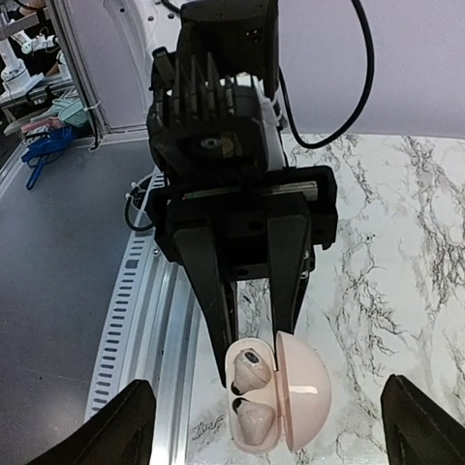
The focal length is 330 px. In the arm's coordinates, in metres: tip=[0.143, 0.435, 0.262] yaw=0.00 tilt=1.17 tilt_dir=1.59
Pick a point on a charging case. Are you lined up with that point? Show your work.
Charging case: pixel (297, 391)
Where the gripper would land if it went straight down: (272, 412)
Gap right in the image ≈ 0.008 m
Gap up in the image ≈ 0.005 m
Image right, in the arm's axes = (cos(yaw), sin(yaw)) = (cos(0.00), sin(0.00)) = (1.000, 0.000)
Image up, in the arm's axes = (-sin(yaw), cos(yaw)) = (0.000, 1.000)
Move = gap right × image right + gap up × image up = 0.008 × (1.000, 0.000) + 0.005 × (0.000, 1.000) = (0.008, 0.005) m
Target = tip + move = (0.143, 0.435) + (0.008, 0.005) = (0.151, 0.440) m
Distance to move = √(0.008² + 0.005²) = 0.009 m
Lined up (within 0.02 m)? 0.009 < 0.02, so yes
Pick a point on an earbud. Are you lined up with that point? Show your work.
Earbud: pixel (252, 373)
Where the gripper would land if it went straight down: (272, 412)
Gap right in the image ≈ -0.008 m
Gap up in the image ≈ 0.016 m
Image right, in the arm's axes = (cos(yaw), sin(yaw)) = (cos(0.00), sin(0.00)) = (1.000, 0.000)
Image up, in the arm's axes = (-sin(yaw), cos(yaw)) = (0.000, 1.000)
Move = gap right × image right + gap up × image up = -0.008 × (1.000, 0.000) + 0.016 × (0.000, 1.000) = (-0.008, 0.016) m
Target = tip + move = (0.143, 0.435) + (-0.008, 0.016) = (0.135, 0.451) m
Distance to move = √((-0.008)² + 0.016²) = 0.018 m
Lined up (within 0.02 m)? 0.018 < 0.02, so yes
